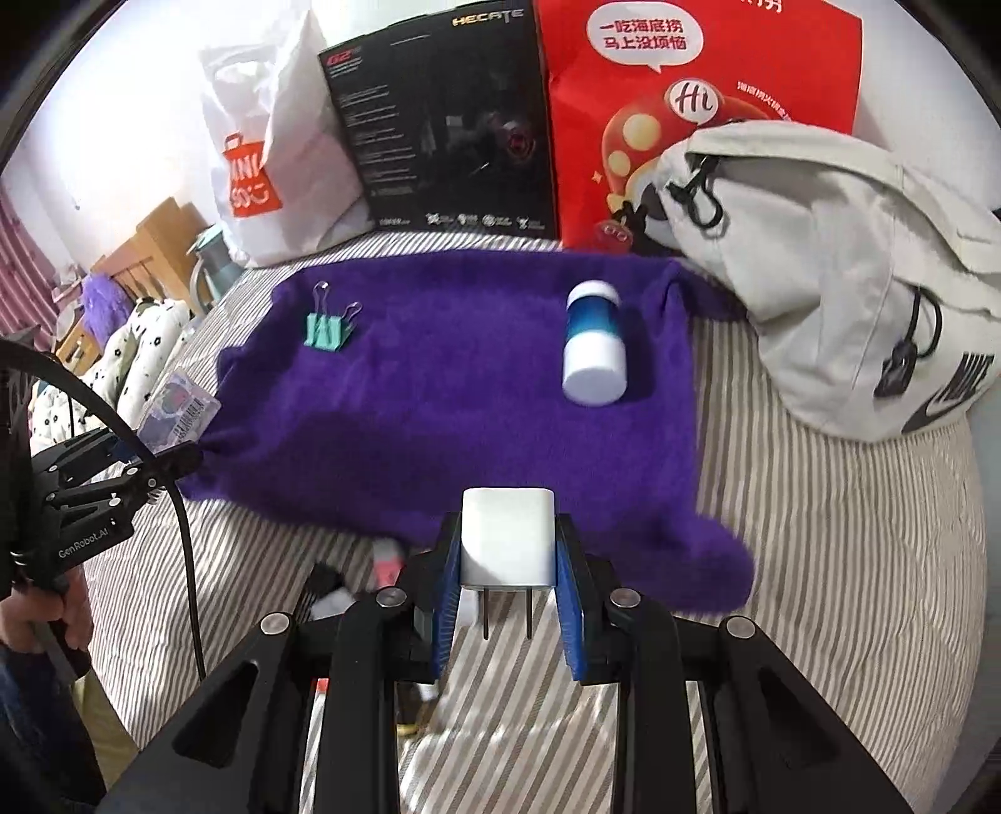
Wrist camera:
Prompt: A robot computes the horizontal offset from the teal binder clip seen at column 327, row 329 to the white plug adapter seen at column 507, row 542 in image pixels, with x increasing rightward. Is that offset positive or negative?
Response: Positive

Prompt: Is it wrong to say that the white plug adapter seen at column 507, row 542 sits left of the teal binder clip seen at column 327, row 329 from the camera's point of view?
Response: Yes

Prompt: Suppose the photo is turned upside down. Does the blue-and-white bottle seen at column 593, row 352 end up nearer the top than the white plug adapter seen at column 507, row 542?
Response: No

